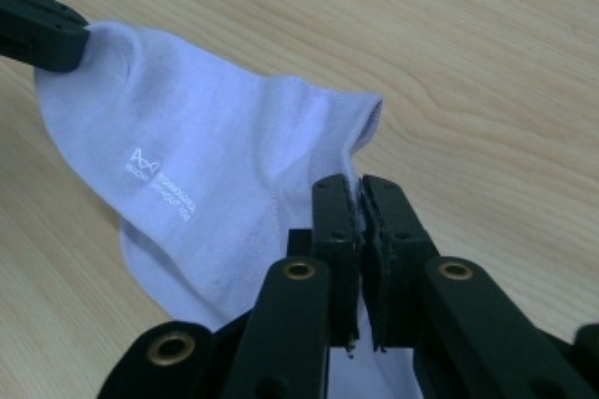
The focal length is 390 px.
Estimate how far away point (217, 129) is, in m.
0.163
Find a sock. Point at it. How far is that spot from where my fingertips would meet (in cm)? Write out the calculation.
Where the fingertips would meet: pixel (349, 204), depth ≈ 11.2 cm
Sock: pixel (201, 141), depth ≈ 16.2 cm
Ahead = object depth - fingertip depth = 16.2 - 11.2 = 5.0 cm
Right of the fingertips ≈ -5.7 cm
Down from the fingertips ≈ -2.3 cm
Distance = √(ahead² + right² + down²) = √(5.0² + (-5.7)² + (-2.3)²) = 7.9 cm
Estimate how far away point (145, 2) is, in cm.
29.5
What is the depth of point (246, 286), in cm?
11.9
